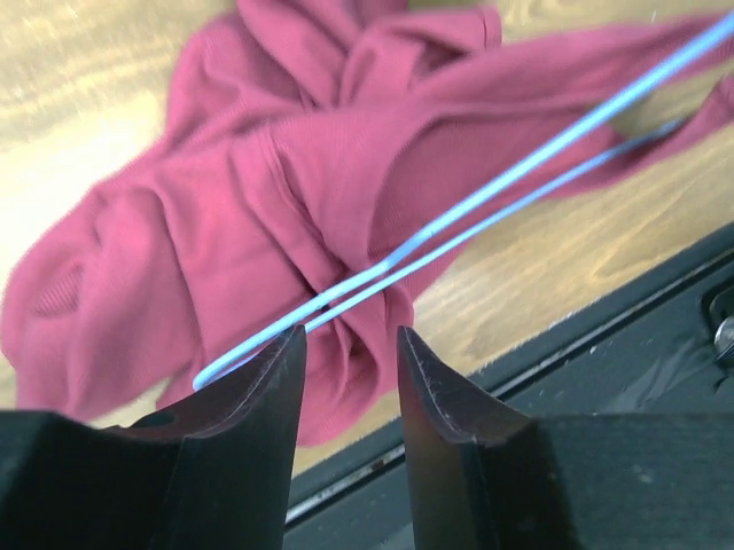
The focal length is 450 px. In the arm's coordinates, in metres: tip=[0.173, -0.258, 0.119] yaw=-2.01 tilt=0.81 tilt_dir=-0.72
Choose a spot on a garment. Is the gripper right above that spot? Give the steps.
Garment: pixel (329, 125)
Where the gripper would land: (319, 308)
Offset right in the image: about 0.004 m
Offset up in the image: about 0.079 m
Image right, in the arm's axes = (cos(yaw), sin(yaw)) = (cos(-2.01), sin(-2.01)) = (-0.425, -0.905)
Image up, in the arm's axes = (-sin(yaw), cos(yaw)) = (0.905, -0.425)
Move = offset right * image right + offset up * image up = 0.004 * (-0.425, -0.905) + 0.079 * (0.905, -0.425) = (0.070, -0.037) m
Target = tip + move = (0.173, -0.258) + (0.070, -0.037) = (0.243, -0.295) m
Length of the move = sqrt(0.070^2 + (-0.037)^2) = 0.079 m
Lined up (within 0.02 m)? 0.079 >= 0.02, so no
